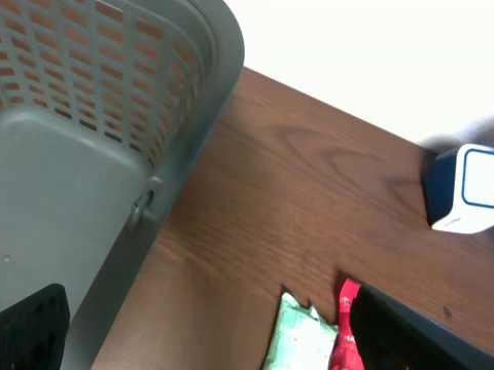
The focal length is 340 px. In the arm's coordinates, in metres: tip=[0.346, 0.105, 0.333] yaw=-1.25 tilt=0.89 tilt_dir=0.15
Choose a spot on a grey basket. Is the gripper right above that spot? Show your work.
Grey basket: pixel (50, 99)
Where the gripper would land: (146, 324)
Gap right in the picture: about -0.147 m
Gap up in the picture: about 0.266 m
Picture right, in the arm's axes = (cos(yaw), sin(yaw)) = (cos(-1.25), sin(-1.25)) = (0.315, -0.949)
Picture up, in the arm's axes = (-sin(yaw), cos(yaw)) = (0.949, 0.315)
Move = gap right * picture right + gap up * picture up = -0.147 * (0.315, -0.949) + 0.266 * (0.949, 0.315) = (0.206, 0.223) m
New position = tip + move = (0.346, 0.105) + (0.206, 0.223) = (0.552, 0.328) m
Distance to move = sqrt(0.206^2 + 0.223^2) = 0.304 m
Lined up (within 0.02 m)? 0.304 >= 0.02, so no
